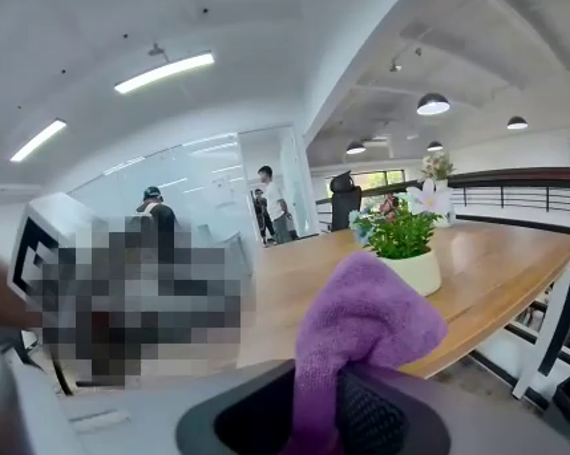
Q: Distance of the spot at pixel (x=259, y=145) from the lens?
A: 2.2 meters
B: 3.9 meters
A: B
Q: How far does the camera sit from the spot at pixel (x=217, y=138)?
A: 3.4 meters
B: 1.7 meters
A: A
Q: Measured from the camera, is the spot at pixel (x=423, y=364) farther than the spot at pixel (x=213, y=235)?
A: No
B: Yes
A: A
Q: Is the spot at pixel (x=485, y=315) nearer to the point the photo was taken from than the spot at pixel (x=273, y=89)?
A: No
B: Yes
A: B
Q: How far away from the viewer does the spot at pixel (x=215, y=203) sit?
A: 3.4 meters
B: 2.0 meters
A: A
